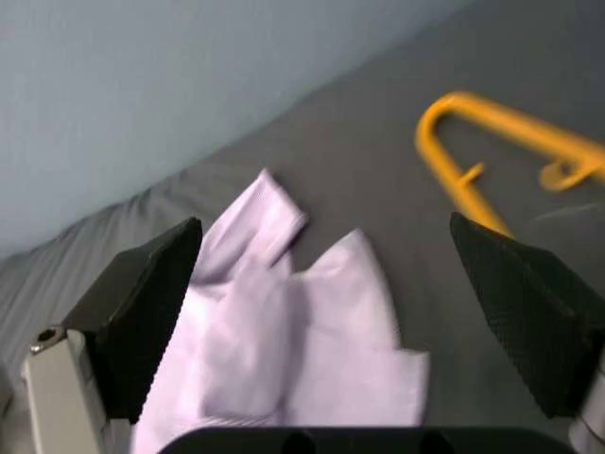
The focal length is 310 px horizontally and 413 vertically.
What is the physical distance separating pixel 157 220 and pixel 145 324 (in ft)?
1.70

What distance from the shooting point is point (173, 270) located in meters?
0.10

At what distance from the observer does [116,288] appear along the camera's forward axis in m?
0.08

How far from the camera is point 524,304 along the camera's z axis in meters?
0.08

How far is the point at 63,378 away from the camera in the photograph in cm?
6.2

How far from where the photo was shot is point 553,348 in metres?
0.07

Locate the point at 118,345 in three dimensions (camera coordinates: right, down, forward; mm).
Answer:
(-44, 21, 73)

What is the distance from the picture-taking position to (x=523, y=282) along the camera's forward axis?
83 mm

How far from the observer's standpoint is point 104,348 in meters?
0.07

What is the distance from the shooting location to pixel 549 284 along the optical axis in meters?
0.08

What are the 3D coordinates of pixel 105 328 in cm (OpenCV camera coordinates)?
(-4.5, 1.7, 7.1)

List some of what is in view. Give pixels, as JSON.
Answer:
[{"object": "hanger", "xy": [437, 163]}, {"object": "shirt", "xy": [283, 351]}]
